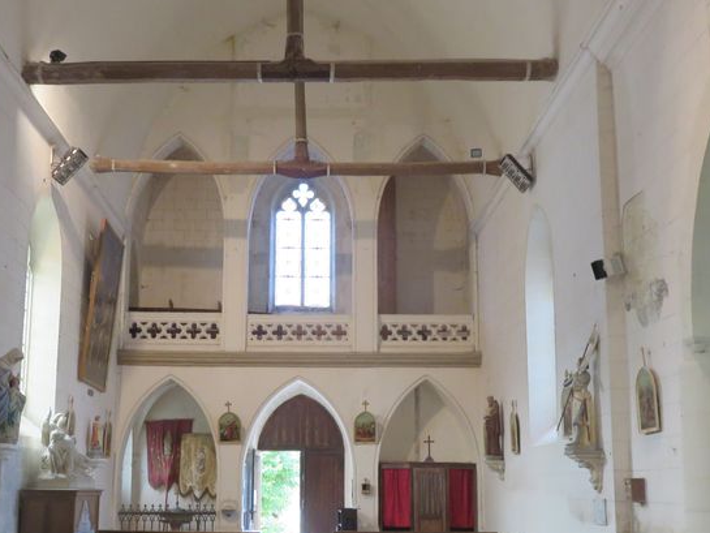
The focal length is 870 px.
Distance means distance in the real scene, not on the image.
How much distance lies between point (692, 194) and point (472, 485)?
10615 millimetres

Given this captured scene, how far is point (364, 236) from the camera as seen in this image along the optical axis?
16.7m

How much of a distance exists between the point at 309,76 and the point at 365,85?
22.5 feet

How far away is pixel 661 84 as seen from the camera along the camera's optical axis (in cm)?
821

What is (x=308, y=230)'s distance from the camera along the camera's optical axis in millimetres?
17951

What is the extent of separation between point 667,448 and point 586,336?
2.21 meters

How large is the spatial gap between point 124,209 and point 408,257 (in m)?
5.86

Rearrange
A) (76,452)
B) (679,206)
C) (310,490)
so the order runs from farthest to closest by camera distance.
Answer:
(310,490), (76,452), (679,206)

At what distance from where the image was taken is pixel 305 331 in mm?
16430

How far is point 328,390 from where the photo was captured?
1615cm

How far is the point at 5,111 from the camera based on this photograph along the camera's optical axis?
10.1 metres

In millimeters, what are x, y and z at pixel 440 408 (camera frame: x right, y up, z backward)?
(1721, -2856, -17364)

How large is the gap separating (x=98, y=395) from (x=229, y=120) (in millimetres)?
5951

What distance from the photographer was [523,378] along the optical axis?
13.1 meters

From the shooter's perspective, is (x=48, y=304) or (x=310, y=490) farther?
(x=310, y=490)

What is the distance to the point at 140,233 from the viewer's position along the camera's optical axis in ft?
58.3

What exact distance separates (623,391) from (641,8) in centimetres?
367

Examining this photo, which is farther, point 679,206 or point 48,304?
point 48,304

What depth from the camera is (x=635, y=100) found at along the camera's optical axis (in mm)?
8869

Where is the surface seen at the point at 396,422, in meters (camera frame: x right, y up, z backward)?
(0.83, -3.14, -17.32)

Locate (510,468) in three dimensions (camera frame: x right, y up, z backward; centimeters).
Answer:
(254, -331, -1415)

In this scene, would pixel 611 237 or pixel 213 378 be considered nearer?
pixel 611 237

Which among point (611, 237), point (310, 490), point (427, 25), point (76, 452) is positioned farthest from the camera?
point (310, 490)
